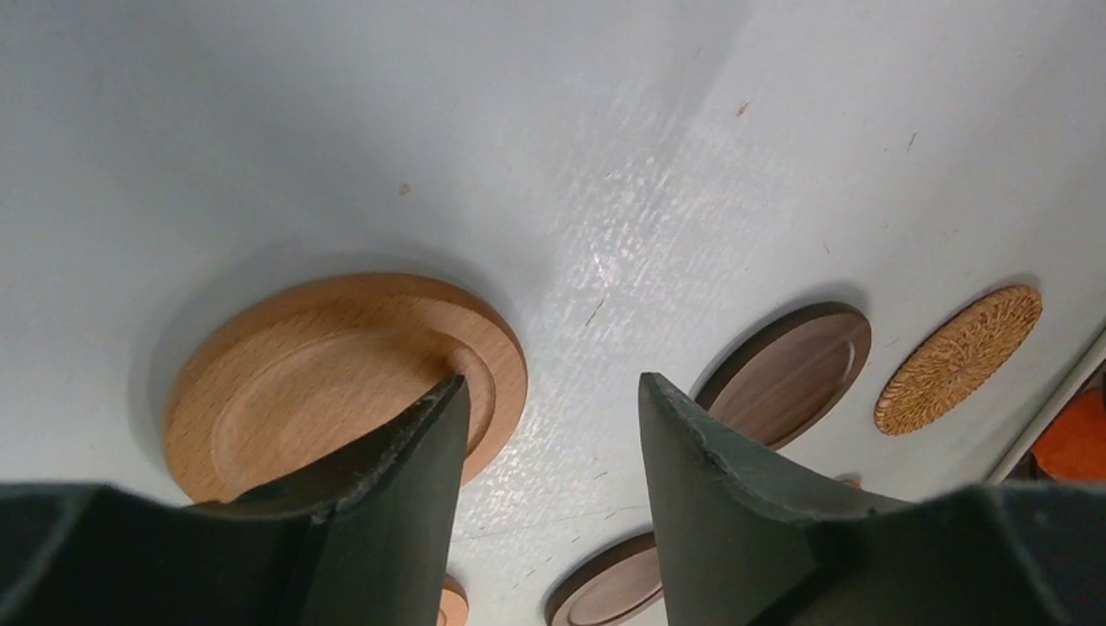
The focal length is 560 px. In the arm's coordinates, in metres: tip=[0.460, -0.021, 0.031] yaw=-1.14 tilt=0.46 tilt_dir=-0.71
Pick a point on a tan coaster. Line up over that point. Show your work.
Tan coaster: at (965, 351)
Where the gripper would land: (525, 343)
Offset right in the picture ≈ 0.245 m
Offset up in the picture ≈ -0.093 m
Picture right, in the arm's axes = (cos(yaw), sin(yaw)) = (cos(-1.14), sin(-1.14)) = (0.418, -0.909)
Picture up, in the arm's axes = (-sin(yaw), cos(yaw)) = (0.909, 0.418)
Move = offset right × picture right + offset up × picture up = 0.245 × (0.418, -0.909) + (-0.093) × (0.909, 0.418) = (0.018, -0.262) m
New position = tip + move = (0.460, -0.021) + (0.018, -0.262) = (0.478, -0.283) m
Length of the move = √(0.018² + (-0.262)²) = 0.263 m
Lined up already (within 0.02 m)? 0.263 ≥ 0.02, so no
